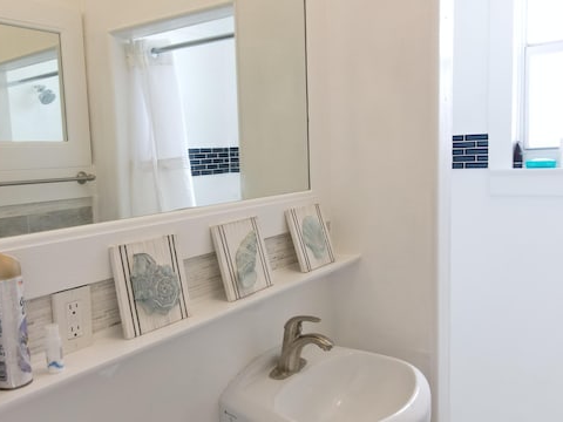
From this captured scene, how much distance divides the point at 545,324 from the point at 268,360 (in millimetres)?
1568

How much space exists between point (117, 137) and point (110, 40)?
0.29 meters

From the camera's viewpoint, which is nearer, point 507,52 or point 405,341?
point 405,341

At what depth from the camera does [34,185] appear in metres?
1.29

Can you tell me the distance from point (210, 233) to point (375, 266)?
63cm

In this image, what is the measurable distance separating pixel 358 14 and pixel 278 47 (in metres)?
0.26

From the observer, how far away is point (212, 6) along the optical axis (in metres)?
1.58

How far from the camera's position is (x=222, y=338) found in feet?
3.92

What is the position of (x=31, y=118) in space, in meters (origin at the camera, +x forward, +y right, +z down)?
(1.41, -0.71, -0.26)

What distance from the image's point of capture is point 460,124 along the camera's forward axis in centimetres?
247

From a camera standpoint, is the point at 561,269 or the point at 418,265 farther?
the point at 561,269

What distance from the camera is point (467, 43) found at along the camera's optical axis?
94.9 inches

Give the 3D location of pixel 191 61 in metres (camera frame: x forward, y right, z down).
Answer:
(1.55, -0.27, -0.45)

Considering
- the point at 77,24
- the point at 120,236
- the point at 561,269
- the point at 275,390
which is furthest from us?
the point at 561,269

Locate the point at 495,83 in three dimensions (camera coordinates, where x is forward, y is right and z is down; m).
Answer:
(2.38, 0.95, -0.57)

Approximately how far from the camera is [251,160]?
158cm

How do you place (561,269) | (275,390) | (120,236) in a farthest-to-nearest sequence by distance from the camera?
(561,269), (275,390), (120,236)

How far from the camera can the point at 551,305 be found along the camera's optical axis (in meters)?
2.32

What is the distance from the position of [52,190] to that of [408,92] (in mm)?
1015

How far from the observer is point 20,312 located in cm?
72

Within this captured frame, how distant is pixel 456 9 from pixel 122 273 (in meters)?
2.10

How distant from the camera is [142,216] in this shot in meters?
1.10

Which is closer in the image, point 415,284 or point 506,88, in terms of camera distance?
point 415,284
